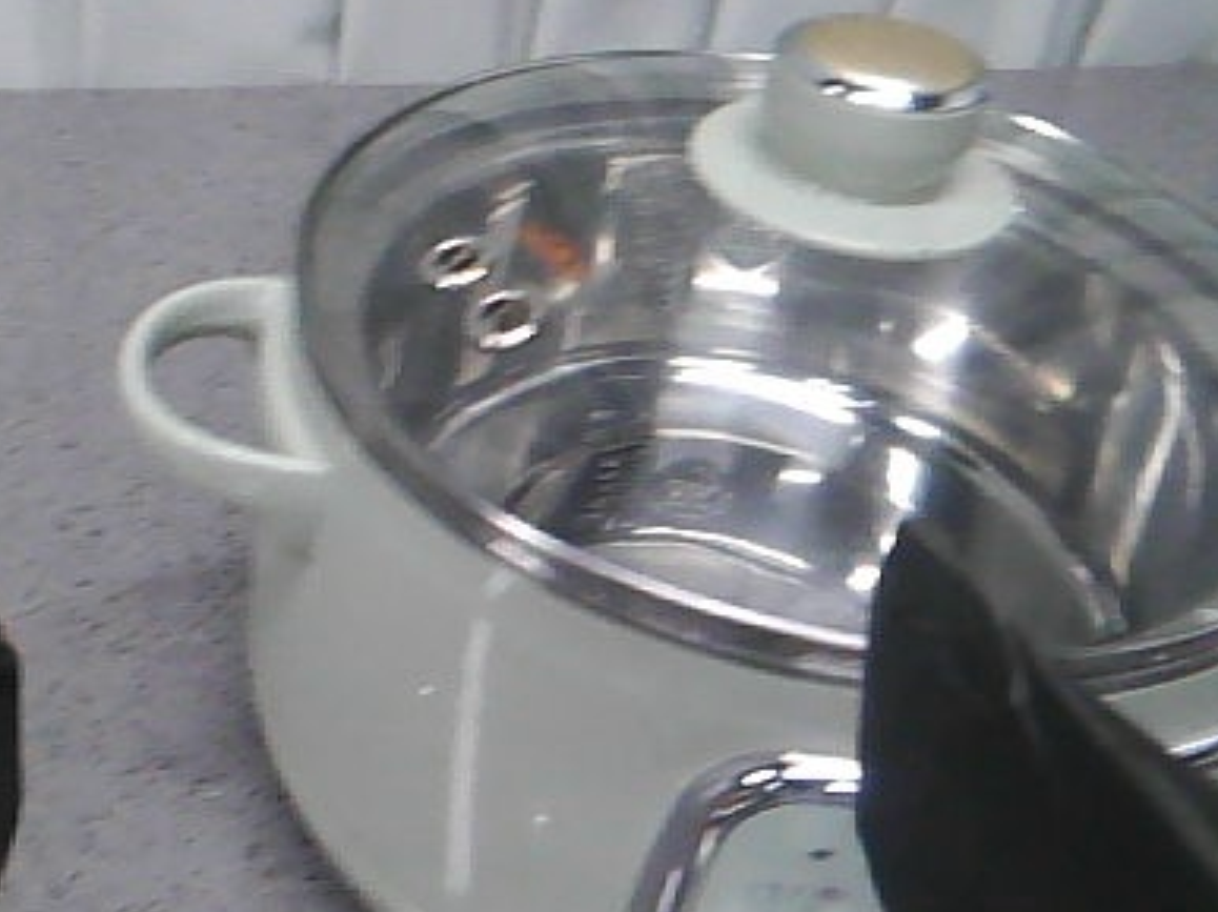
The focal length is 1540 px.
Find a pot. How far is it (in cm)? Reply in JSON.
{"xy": [629, 339], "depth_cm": 44.9}
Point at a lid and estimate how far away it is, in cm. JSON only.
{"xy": [1099, 383], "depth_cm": 39.9}
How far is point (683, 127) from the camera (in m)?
0.436
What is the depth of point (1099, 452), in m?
0.399
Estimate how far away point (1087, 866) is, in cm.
8.6
